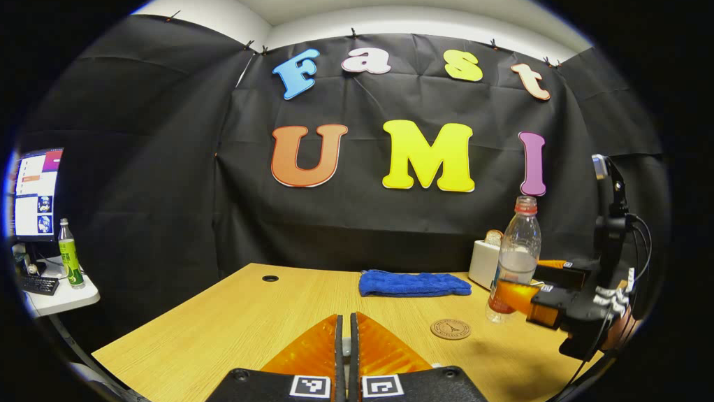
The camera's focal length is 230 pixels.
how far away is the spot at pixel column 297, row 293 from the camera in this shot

53.0 centimeters

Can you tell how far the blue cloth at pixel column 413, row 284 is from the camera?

58.6 centimeters

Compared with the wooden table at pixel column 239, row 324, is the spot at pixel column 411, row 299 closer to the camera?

no

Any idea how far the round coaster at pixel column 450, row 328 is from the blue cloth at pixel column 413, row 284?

23.3 centimeters

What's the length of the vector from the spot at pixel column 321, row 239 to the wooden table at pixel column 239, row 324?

48.0 centimeters

